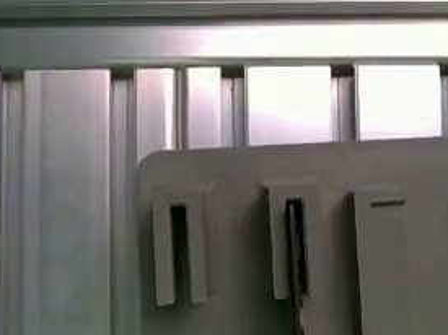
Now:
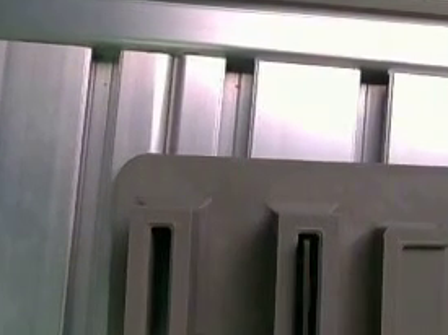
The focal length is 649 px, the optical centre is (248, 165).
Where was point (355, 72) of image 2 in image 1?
[326, 68]
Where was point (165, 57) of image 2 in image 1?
[170, 71]
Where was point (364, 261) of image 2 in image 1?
[340, 217]
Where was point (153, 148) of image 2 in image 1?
[169, 146]
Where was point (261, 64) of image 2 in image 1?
[249, 69]
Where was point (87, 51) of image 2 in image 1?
[106, 72]
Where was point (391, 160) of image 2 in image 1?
[362, 136]
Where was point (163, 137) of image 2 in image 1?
[176, 136]
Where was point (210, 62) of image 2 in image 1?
[208, 71]
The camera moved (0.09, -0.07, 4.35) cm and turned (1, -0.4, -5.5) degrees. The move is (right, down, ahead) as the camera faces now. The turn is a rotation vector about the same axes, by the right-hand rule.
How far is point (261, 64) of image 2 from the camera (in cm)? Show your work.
In image 1: (249, 69)
Lens distortion: small
With the camera's turn undone = (249, 69) rotated by (-1, 0.4, 5.5) degrees = (262, 81)
Parallax in y = 81 - 64 = 17 px
Pixels from centre = 81 - 165 = -84 px
Depth = (focal length * move down - pixels from centre * move ahead) / parallax = (649 * (-0.07) - (-84) * 4.35) / 17 = (-45.43 - (-365.4)) / 17 = 319.97 / 17 = 18.8 cm
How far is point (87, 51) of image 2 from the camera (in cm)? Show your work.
In image 1: (106, 72)
Lens distortion: small
With the camera's turn undone = (106, 72) rotated by (-1, 0.4, 5.5) degrees = (120, 71)
Parallax in x = 120 - 87 = 33 px
Pixels from centre = 120 - 248 = -128 px
Depth = (focal length * move right - pixels from centre * move ahead) / parallax = (649 * 0.09 - (-128) * 4.35) / 33 = (58.41 - (-556.8)) / 33 = 615.21 / 33 = 18.6 cm
